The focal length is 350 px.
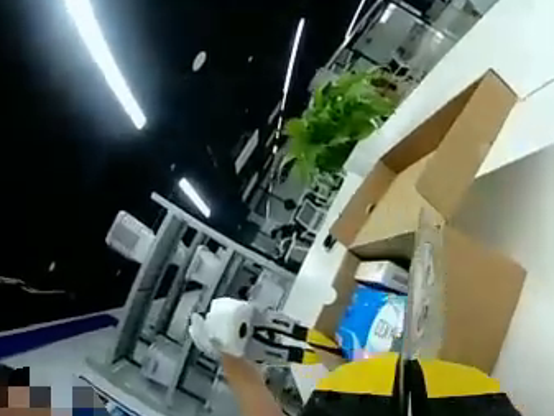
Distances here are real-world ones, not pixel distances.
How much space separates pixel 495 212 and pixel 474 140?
4.92 inches

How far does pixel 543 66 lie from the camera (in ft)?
1.076

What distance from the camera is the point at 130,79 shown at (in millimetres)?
2709

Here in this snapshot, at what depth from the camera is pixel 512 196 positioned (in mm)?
290

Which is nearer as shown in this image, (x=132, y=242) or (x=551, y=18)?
(x=551, y=18)

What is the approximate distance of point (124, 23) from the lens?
2177 millimetres

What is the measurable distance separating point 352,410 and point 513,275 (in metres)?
0.215

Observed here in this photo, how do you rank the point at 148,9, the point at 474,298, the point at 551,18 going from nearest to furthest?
the point at 474,298, the point at 551,18, the point at 148,9

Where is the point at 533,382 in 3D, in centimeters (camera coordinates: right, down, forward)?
(15.6, 12.0, 15.8)

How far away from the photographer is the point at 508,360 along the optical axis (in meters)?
0.193

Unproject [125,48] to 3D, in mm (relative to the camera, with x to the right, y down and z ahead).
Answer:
(-1318, -1206, 2391)

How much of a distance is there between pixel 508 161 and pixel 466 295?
0.211m

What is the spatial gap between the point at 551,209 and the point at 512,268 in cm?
6.7

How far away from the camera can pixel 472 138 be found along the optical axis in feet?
0.759

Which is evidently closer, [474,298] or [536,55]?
[474,298]

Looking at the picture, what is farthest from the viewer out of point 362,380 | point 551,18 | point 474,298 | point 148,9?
point 148,9

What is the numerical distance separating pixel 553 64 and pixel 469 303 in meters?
0.337

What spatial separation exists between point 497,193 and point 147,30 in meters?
2.912

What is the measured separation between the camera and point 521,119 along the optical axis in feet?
1.097

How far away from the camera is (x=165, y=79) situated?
312.8 centimetres

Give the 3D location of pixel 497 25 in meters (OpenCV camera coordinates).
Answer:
(0.487, -0.447, 0.612)

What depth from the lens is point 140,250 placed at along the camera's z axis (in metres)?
2.341

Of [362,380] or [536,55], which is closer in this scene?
[362,380]
